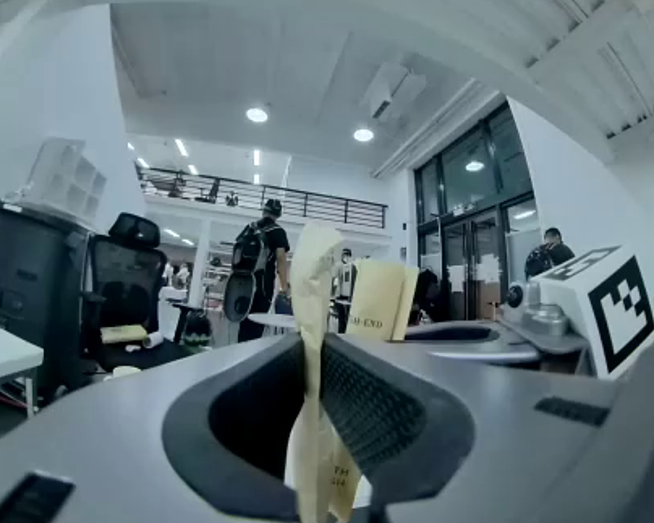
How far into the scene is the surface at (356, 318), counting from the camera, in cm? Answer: 17.2 centimetres
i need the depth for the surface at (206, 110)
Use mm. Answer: 5240 millimetres
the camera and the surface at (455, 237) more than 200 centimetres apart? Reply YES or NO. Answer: YES
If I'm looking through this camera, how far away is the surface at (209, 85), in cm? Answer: 447.7 centimetres
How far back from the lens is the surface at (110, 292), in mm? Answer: 1135 millimetres
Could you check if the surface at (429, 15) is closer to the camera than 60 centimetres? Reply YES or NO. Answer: NO
